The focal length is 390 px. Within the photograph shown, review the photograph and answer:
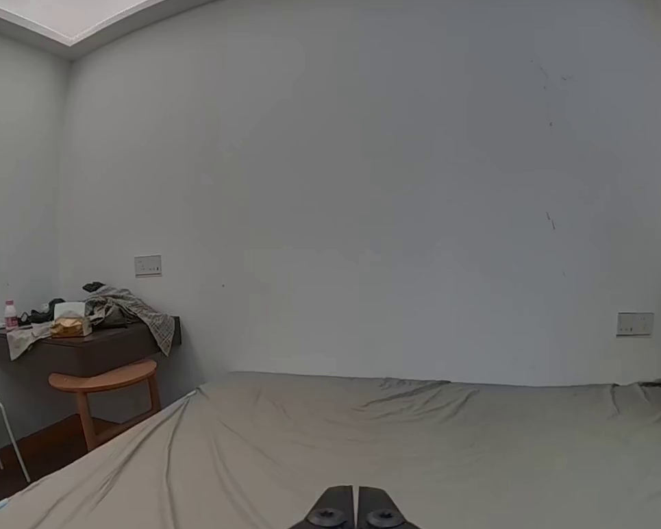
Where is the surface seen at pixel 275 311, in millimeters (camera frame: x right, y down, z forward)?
(-238, 197, 1645)

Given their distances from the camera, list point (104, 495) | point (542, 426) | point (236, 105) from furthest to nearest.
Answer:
point (236, 105) > point (542, 426) > point (104, 495)

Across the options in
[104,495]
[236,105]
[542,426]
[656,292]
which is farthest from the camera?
[236,105]

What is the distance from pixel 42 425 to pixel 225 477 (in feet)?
5.623

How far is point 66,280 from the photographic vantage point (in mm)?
2014

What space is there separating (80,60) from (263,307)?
2.071m

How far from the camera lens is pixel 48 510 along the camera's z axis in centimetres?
58.7

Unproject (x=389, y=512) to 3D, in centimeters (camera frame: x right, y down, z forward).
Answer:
(1.4, 6.1, 8.2)

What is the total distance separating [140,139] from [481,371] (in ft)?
6.471

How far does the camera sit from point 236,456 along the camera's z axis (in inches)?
35.78

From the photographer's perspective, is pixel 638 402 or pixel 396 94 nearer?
pixel 638 402

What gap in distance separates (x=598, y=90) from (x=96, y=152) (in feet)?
8.184

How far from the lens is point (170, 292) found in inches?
70.61

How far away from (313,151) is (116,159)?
3.694ft

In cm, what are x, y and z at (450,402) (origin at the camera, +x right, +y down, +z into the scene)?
(41.2, 47.1, 123.8)

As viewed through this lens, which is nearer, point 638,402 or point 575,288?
point 638,402

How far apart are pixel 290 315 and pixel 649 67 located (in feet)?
6.387

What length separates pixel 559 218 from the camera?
133.0cm

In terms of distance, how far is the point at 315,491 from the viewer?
2.439ft

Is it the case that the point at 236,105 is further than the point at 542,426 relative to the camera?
Yes

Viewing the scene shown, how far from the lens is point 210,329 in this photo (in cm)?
173.5

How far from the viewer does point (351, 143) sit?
1552mm

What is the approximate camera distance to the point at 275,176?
5.385 feet
